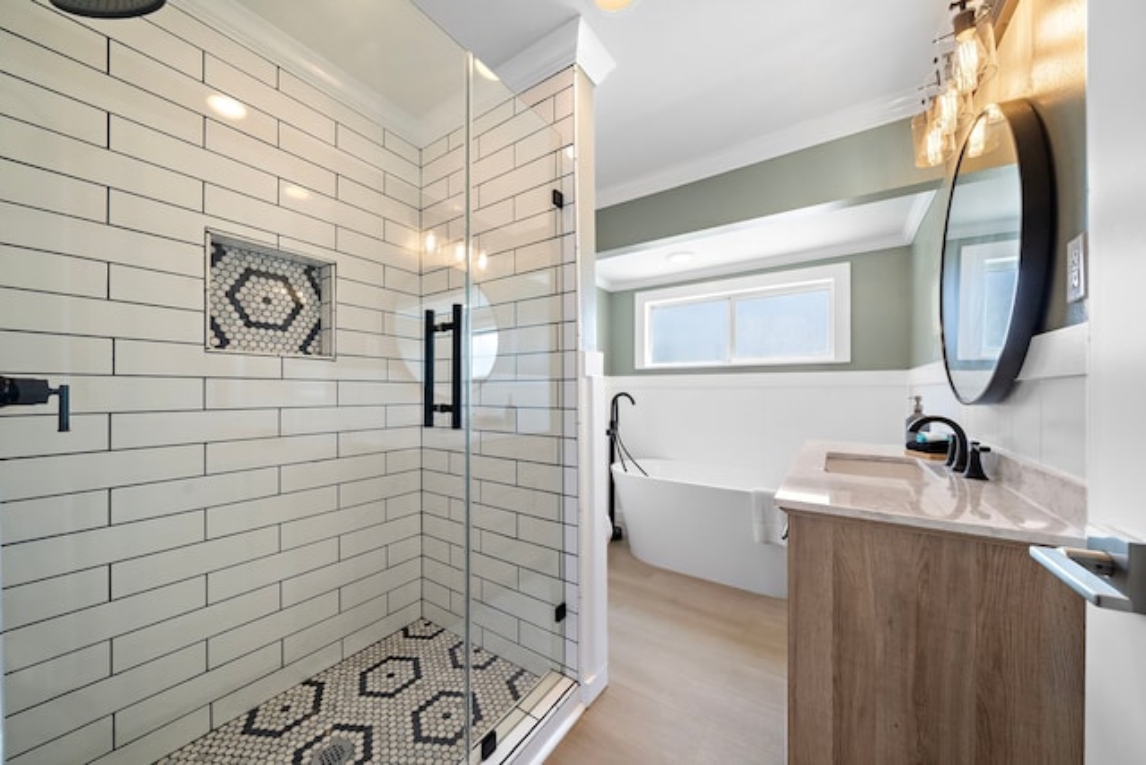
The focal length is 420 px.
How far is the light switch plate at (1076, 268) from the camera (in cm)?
82.3
